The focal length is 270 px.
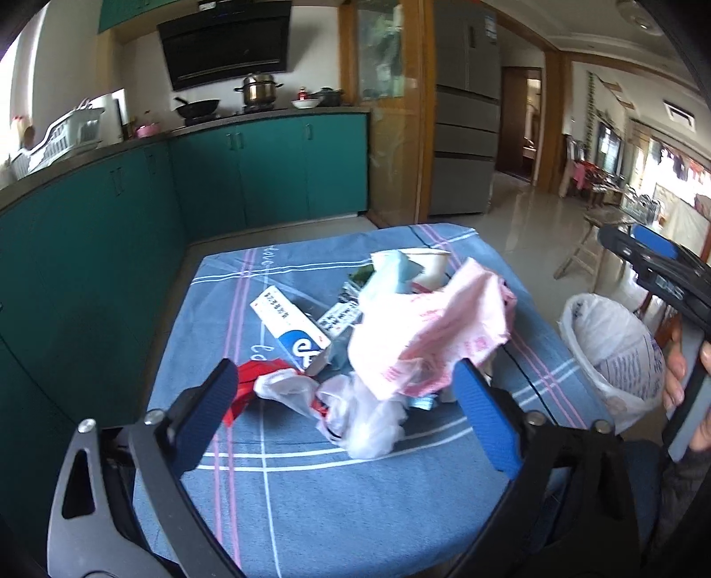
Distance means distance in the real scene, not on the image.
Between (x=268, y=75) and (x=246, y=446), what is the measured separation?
6.593 feet

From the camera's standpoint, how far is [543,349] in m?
0.28

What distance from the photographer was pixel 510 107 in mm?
3356

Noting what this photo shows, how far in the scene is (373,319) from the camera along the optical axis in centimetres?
20.6

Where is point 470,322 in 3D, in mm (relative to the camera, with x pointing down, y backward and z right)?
(30, -212, 106)

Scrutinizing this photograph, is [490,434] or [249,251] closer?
[490,434]

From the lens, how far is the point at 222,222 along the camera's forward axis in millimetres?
1645

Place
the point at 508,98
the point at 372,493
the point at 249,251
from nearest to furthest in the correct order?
the point at 372,493
the point at 249,251
the point at 508,98

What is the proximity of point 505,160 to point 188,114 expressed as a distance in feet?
15.76

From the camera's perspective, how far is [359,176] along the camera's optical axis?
1.78 metres

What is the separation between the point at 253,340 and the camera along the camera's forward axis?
1.053 ft

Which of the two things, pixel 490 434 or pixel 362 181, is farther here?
pixel 362 181

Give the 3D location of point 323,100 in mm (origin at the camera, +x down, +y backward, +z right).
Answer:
(-1259, -1539, -140)

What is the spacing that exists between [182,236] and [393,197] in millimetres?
1332

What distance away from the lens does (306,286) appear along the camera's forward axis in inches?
16.18

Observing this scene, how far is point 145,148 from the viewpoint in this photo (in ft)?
3.05

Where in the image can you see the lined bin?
[613,346]

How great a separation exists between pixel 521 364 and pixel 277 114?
5.577 ft
